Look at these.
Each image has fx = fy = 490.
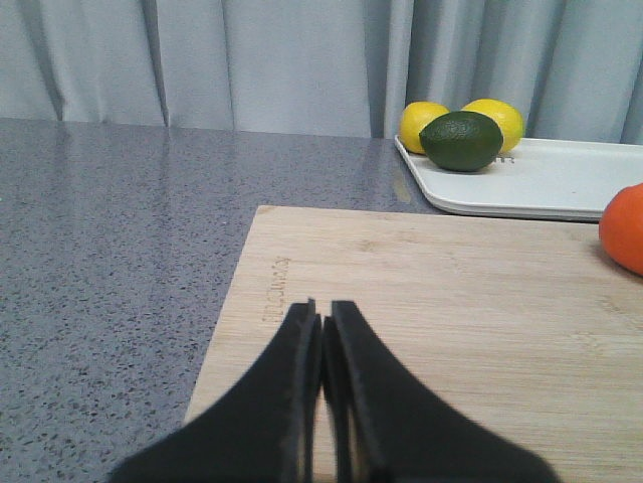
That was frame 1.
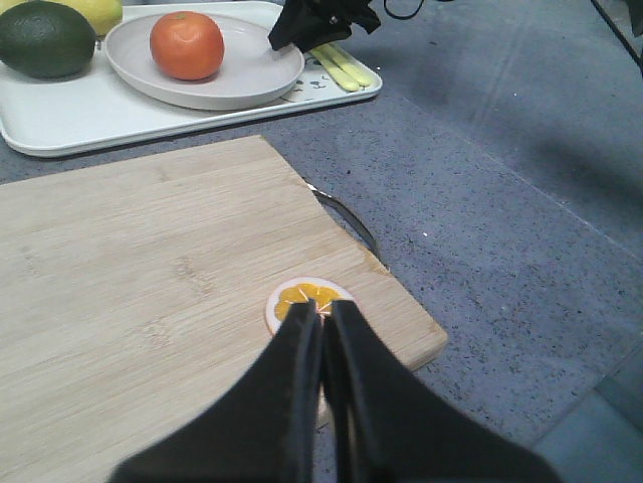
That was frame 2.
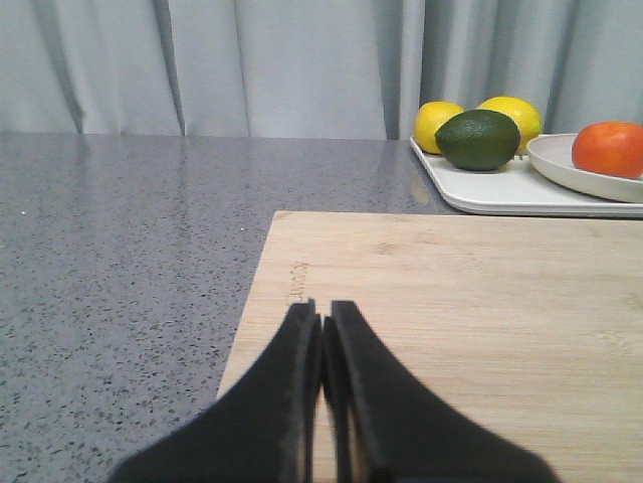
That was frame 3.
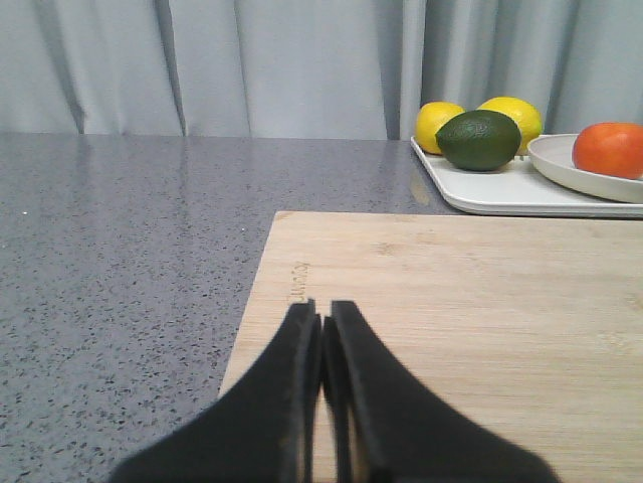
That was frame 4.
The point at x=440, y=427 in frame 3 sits 6.8 cm from the camera.
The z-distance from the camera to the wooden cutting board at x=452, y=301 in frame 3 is 27.0 cm.
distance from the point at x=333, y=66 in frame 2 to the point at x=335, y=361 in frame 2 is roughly 52.2 cm
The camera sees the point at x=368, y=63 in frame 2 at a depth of 62.7 cm.
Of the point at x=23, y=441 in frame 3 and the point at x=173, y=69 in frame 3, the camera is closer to the point at x=23, y=441 in frame 3.
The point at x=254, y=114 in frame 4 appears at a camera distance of 67.0 cm.
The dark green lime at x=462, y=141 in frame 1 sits 51.2 cm from the camera.
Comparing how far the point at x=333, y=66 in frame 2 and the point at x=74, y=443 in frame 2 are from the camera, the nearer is the point at x=74, y=443 in frame 2.
